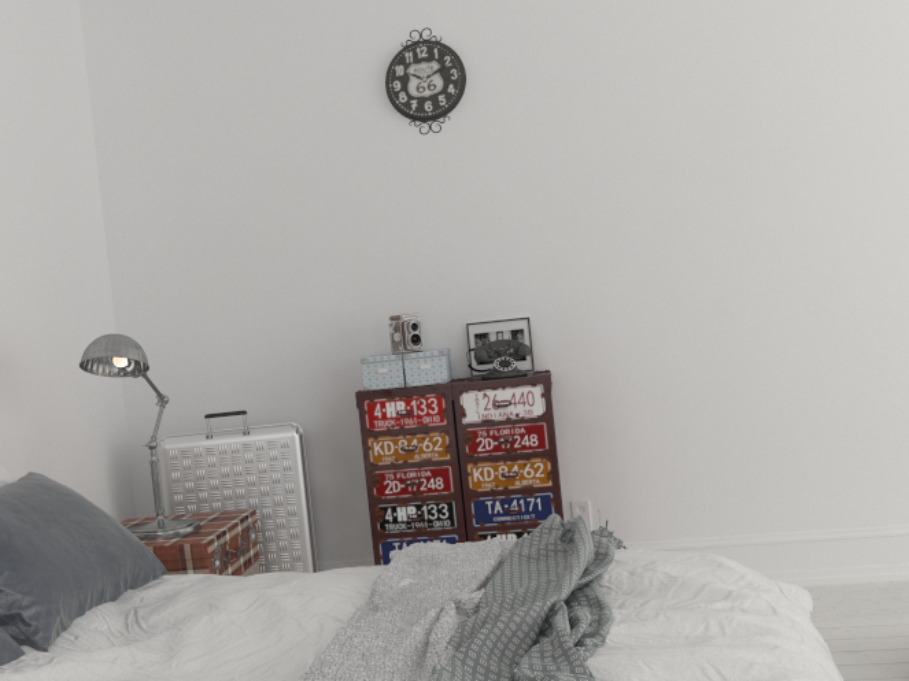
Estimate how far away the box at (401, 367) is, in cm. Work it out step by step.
Endpoints: (362, 374), (449, 365)
Physical span ~ 35.1 cm
Apparent span = sqrt((449 - 362)**2 + (374 - 365)**2) = 87 px
Focal length ~ 1220 px
Depth = focal length * physical span / apparent span = 1220 * 35.1 / 87 = 492.2 cm
